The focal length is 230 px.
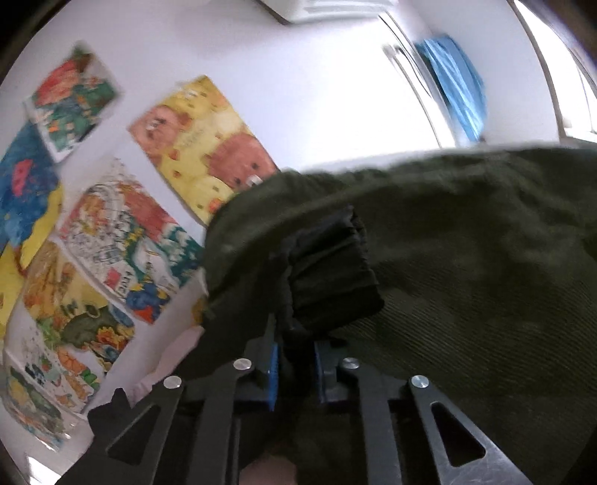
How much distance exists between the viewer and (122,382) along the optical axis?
47.1 centimetres

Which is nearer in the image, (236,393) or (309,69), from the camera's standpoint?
(236,393)

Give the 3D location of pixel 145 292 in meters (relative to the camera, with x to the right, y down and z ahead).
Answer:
(-0.371, 0.083, 0.475)

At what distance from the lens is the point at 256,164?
532mm

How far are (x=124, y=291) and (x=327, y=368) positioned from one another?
1.868ft

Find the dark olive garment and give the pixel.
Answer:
(466, 261)

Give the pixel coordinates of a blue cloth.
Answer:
(455, 86)

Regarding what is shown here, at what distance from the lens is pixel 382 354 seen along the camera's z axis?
0.126 m

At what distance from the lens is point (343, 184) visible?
259 mm

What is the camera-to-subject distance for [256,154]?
525mm

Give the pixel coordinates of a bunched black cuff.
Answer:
(331, 272)

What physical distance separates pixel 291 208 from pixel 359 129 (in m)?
0.558

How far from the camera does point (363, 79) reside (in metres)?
0.592

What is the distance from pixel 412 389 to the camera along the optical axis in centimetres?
6.0

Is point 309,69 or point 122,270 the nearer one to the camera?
point 122,270

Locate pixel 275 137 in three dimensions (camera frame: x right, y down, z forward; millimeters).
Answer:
(-50, -314, 531)

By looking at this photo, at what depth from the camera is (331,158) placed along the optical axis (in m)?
0.616

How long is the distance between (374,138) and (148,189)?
27.28 inches

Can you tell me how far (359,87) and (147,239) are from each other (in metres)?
0.792

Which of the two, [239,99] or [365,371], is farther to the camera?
[239,99]
